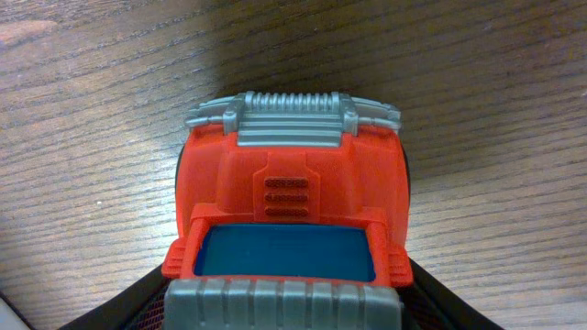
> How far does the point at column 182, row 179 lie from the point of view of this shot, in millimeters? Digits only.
74
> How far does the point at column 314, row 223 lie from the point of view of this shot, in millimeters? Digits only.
71
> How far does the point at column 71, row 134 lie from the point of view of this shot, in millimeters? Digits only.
106
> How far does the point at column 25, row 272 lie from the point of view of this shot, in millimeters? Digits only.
138
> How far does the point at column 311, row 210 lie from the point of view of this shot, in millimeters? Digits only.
70
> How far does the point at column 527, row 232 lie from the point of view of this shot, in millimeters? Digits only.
115
